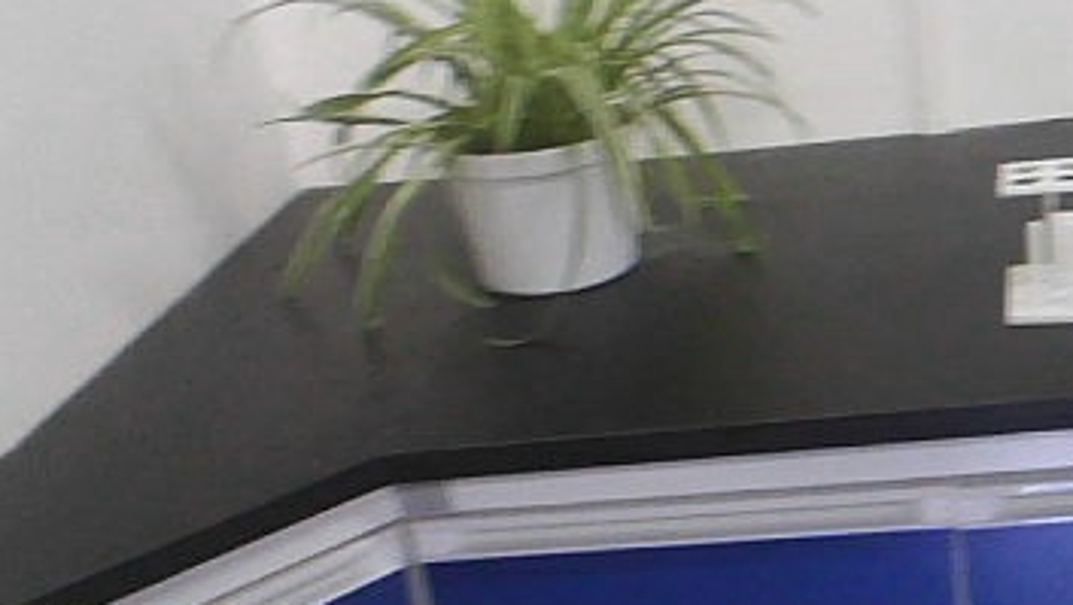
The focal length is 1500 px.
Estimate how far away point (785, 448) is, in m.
1.009
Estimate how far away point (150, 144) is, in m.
1.360
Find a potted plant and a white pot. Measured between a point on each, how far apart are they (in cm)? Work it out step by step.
Potted plant: at (563, 89), depth ≈ 121.7 cm
White pot: at (548, 223), depth ≈ 124.5 cm
Gap across the image ≈ 10.6 cm
Depth gap = 124.5 - 121.7 = 2.8 cm
Distance = √(gap across the image² + depth gap²) = √(10.6² + 2.8²) = 11.0 cm
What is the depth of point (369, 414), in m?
1.084
